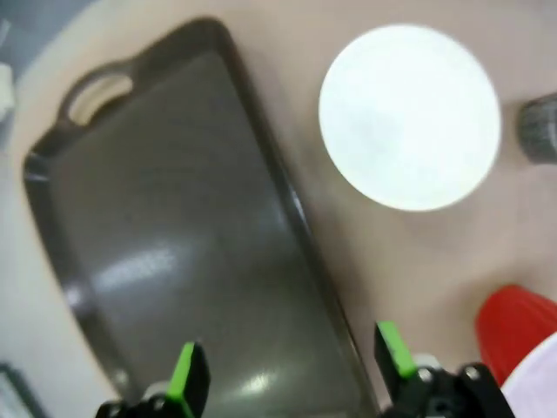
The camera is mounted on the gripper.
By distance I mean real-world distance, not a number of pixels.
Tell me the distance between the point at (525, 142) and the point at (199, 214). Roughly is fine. 0.27 m
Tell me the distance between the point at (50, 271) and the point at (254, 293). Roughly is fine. 0.24 m
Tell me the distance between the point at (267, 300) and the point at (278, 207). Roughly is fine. 0.08 m
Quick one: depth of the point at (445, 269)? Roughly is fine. 0.23 m
